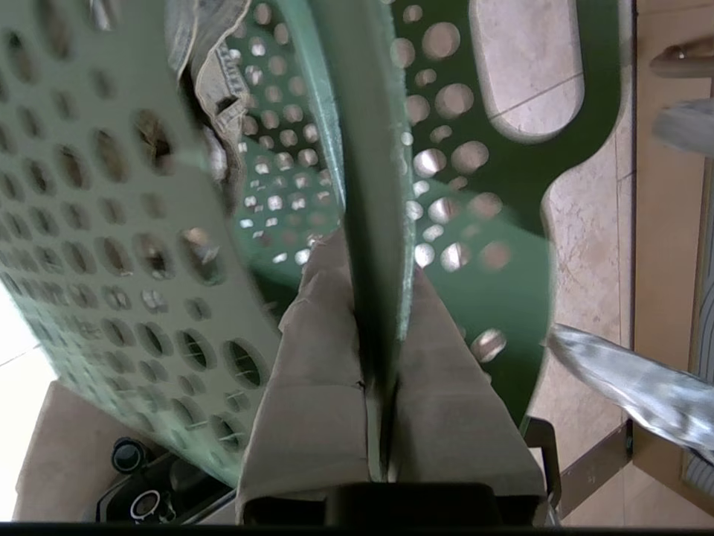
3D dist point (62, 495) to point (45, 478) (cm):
3.3
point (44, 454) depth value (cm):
53.2
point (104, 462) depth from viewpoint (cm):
57.6
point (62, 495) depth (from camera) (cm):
55.3
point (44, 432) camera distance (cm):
52.7
